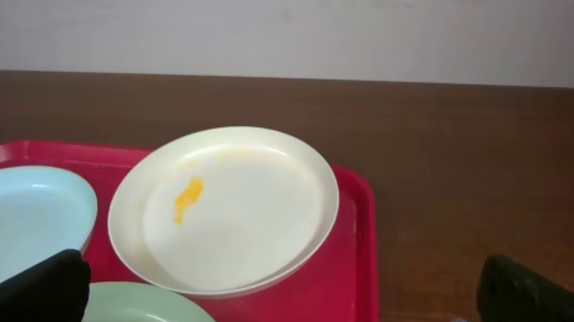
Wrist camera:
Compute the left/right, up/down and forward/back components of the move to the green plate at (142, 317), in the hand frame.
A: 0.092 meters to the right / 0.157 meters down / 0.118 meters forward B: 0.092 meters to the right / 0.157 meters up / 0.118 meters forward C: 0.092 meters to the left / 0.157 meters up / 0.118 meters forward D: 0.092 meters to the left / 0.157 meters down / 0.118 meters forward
D
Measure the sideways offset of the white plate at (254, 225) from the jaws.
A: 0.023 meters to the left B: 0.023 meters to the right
A
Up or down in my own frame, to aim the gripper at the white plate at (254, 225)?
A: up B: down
B
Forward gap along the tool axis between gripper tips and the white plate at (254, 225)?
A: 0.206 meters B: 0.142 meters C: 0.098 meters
A
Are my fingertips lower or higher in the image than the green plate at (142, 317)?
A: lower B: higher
B
